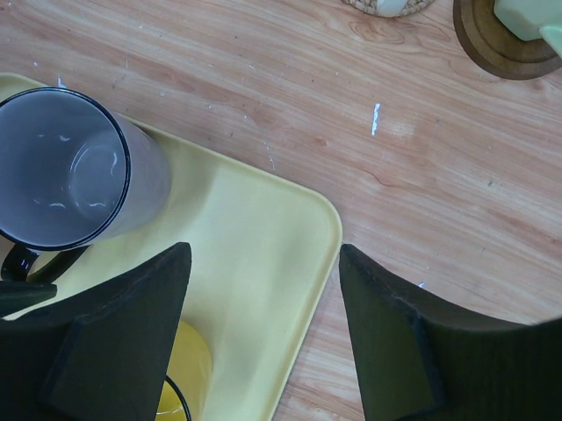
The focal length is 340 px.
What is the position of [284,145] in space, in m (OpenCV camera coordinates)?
(0.004, -0.050, 0.273)

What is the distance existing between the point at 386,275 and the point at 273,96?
0.20 meters

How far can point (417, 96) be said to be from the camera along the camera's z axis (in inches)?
10.79

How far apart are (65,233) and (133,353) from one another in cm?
15.0

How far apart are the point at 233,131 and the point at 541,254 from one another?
270 mm

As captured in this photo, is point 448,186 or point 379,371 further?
point 448,186

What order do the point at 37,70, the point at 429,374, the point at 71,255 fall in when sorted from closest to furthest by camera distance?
1. the point at 429,374
2. the point at 71,255
3. the point at 37,70

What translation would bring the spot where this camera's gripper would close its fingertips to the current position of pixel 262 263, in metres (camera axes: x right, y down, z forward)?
(-0.007, 0.024, 0.122)

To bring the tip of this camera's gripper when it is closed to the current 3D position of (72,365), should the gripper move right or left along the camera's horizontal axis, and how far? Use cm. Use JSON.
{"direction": "left", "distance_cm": 3.2}

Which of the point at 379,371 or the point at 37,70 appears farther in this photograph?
the point at 37,70

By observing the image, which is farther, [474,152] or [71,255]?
[474,152]

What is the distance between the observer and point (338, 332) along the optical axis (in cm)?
27.4

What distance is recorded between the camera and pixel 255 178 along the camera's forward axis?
27.0 cm

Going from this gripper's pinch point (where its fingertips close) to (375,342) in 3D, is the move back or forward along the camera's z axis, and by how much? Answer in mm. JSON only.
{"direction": "back", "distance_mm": 53}

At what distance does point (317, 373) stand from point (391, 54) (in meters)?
0.26

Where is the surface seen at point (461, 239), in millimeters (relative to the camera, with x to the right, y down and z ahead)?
(148, 25, 275)

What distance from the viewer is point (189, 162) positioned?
10.62 inches

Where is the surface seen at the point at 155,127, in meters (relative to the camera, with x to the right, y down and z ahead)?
(-0.098, -0.064, 0.271)

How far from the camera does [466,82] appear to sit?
0.900ft

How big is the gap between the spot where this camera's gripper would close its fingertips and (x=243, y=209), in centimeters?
12.5

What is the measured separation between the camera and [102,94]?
0.888ft

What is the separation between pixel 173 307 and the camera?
12.4cm

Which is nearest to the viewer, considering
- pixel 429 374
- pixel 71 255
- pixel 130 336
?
pixel 429 374

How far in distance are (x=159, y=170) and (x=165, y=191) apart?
24 millimetres

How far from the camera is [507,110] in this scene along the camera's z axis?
27.5 centimetres

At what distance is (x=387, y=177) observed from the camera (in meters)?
0.27

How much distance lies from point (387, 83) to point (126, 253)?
0.25 meters
